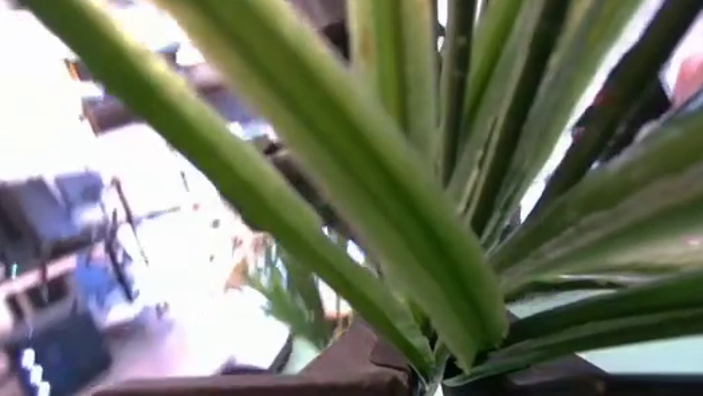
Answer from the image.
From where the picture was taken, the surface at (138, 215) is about 3.78 m away.
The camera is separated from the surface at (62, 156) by 3.70 m.
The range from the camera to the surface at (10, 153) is 3.58 m.
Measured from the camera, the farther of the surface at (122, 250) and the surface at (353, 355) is the surface at (122, 250).
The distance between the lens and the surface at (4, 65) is 3.65 m.
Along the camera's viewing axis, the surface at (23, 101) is 3.68 m out.
